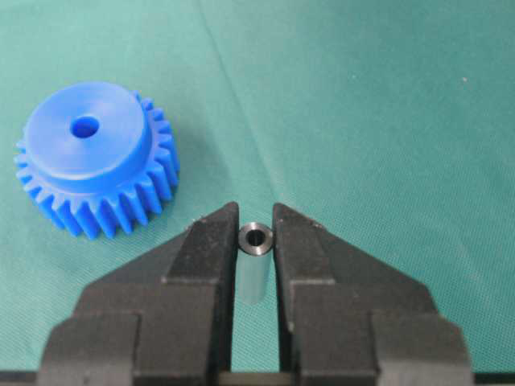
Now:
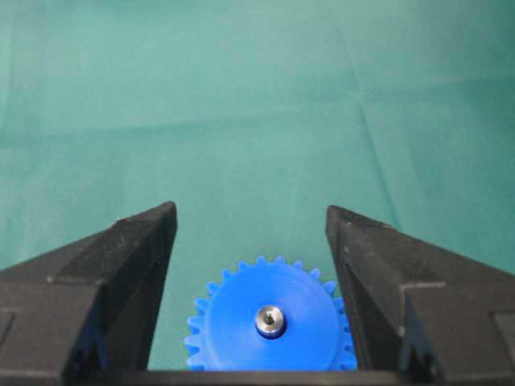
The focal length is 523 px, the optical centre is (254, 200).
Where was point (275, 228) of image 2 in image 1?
[110, 78]
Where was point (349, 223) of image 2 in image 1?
on the gripper
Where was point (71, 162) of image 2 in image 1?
out of view
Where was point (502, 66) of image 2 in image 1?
out of view
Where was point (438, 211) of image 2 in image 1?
[257, 48]
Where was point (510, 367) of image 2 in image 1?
on the gripper
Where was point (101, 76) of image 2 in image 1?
out of view
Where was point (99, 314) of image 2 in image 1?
on the gripper
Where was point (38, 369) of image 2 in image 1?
on the gripper
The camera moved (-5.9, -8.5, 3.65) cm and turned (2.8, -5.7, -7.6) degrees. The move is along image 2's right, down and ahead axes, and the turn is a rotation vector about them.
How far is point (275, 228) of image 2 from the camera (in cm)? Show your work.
In image 1: (110, 78)
Lens distortion: small
Without the rotation = (110, 78) rotated by (-2.8, 5.7, 7.6) degrees = (181, 93)
Parallax in y = 93 − 228 = -135 px
Pixels from centre = 93 − 200 = -107 px
Depth = (focal length × move down − pixels from centre × move ahead) ÷ parallax = (523 × (-8.5) − (-107) × 3.65) ÷ (-135) = (-4445.5 − (-390.55)) ÷ (-135) = -4054.95 ÷ (-135) = 30.0 cm
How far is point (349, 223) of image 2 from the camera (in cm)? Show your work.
In image 1: it moves with the camera, so can't triangulate
Depth by eye ≈ 13.7 cm
